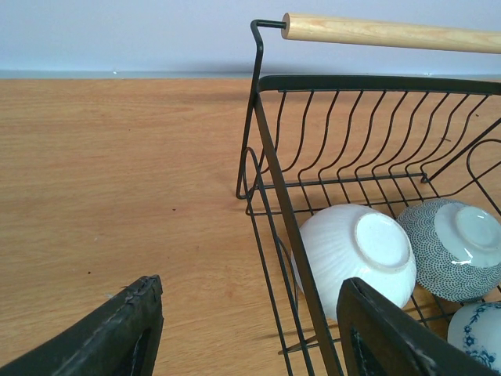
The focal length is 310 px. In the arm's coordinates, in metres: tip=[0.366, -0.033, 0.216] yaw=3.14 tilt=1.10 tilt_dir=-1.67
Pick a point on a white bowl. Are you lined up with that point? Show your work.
White bowl: at (350, 240)
Spot straight below the gripper: (202, 368)
Gap right in the image ≈ 0.110 m
Gap up in the image ≈ 0.089 m
Image right, in the arm's axes = (cos(yaw), sin(yaw)) = (cos(3.14), sin(3.14)) = (-1.000, 0.002)
Image up, in the arm's axes = (-sin(yaw), cos(yaw)) = (-0.002, -1.000)
Move = gap right * image right + gap up * image up = 0.110 * (-1.000, 0.002) + 0.089 * (-0.002, -1.000) = (-0.110, -0.089) m
Target = tip + move = (0.366, -0.033) + (-0.110, -0.089) = (0.256, -0.122) m
Length of the move = sqrt((-0.110)^2 + (-0.089)^2) = 0.141 m
Lined up (within 0.02 m)? 0.141 >= 0.02, so no
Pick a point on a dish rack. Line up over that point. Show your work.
Dish rack: at (352, 157)
Spot straight below the gripper: (202, 368)
Gap right in the image ≈ 0.187 m
Gap up in the image ≈ 0.268 m
Image right, in the arm's axes = (cos(yaw), sin(yaw)) = (cos(3.14), sin(3.14)) = (-1.000, 0.002)
Image up, in the arm's axes = (-sin(yaw), cos(yaw)) = (-0.002, -1.000)
Move = gap right * image right + gap up * image up = 0.187 * (-1.000, 0.002) + 0.268 * (-0.002, -1.000) = (-0.188, -0.268) m
Target = tip + move = (0.366, -0.033) + (-0.188, -0.268) = (0.178, -0.301) m
Length of the move = sqrt((-0.188)^2 + (-0.268)^2) = 0.327 m
Lined up before the move (within 0.02 m)? 0.327 >= 0.02, so no
